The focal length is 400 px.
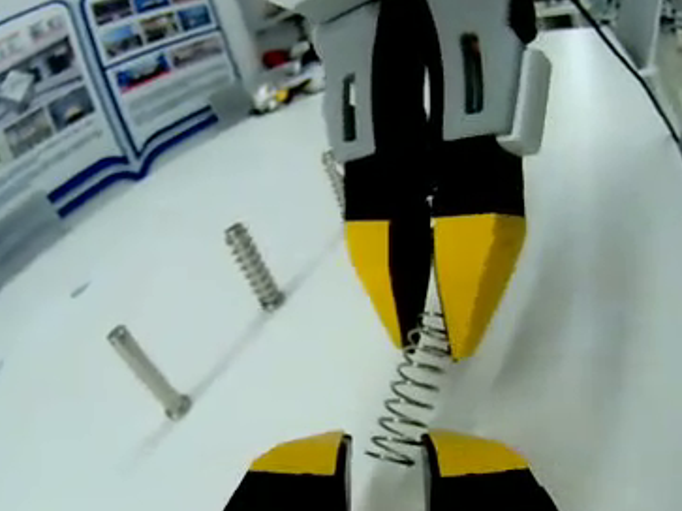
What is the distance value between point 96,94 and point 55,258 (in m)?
1.695

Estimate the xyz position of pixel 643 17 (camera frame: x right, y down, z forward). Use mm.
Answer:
(870, -704, 757)

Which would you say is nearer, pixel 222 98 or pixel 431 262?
pixel 431 262

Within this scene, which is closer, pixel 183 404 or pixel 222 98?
pixel 183 404

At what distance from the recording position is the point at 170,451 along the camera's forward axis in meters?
0.173

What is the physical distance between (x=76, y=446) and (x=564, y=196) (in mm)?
370

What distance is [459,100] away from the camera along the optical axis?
10.5 centimetres

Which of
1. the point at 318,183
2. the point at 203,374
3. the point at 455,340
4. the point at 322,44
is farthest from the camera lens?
the point at 318,183

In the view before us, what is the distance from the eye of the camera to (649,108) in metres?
0.330

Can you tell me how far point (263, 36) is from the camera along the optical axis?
2737 millimetres

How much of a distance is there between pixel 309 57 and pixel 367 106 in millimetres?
1398

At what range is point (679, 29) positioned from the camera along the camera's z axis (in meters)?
3.150

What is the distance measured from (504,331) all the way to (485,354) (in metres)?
0.016

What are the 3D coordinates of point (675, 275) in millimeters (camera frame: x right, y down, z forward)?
(166, 11, 147)

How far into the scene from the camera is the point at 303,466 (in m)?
0.086

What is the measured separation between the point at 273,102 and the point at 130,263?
0.903 meters

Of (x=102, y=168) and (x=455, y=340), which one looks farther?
(x=102, y=168)

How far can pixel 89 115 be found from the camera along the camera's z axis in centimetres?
183.8

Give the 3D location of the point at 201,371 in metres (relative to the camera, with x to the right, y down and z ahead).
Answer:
(-0.084, 0.069, 0.222)

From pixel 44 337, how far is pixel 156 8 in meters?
2.513

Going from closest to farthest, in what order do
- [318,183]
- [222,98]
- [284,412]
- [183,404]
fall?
[284,412], [183,404], [318,183], [222,98]

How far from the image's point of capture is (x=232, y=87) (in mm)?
2267

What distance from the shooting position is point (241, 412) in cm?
18.4
